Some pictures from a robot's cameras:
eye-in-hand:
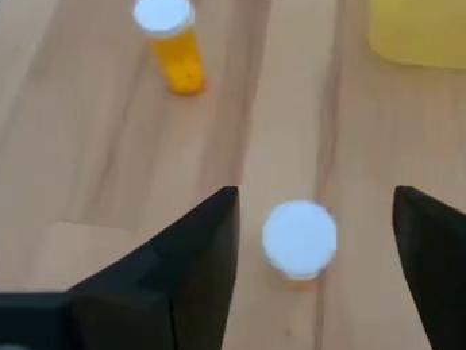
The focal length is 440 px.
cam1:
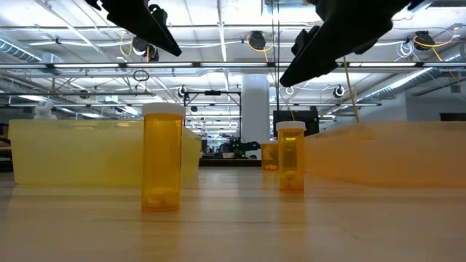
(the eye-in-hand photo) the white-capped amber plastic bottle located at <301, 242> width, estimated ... 2.6 cm
